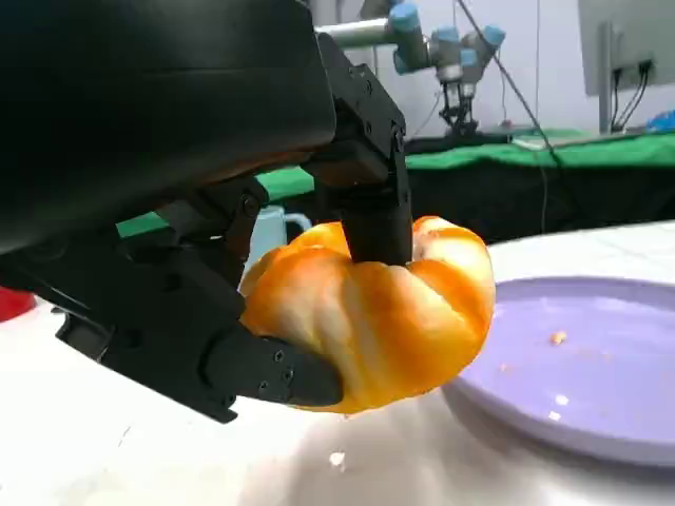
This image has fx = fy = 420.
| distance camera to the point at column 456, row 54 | 1.21m. |
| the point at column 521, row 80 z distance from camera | 1.92m. |
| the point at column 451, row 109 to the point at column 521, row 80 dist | 0.89m. |
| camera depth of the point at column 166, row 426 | 0.24m. |
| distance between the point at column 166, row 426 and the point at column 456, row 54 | 1.27m. |
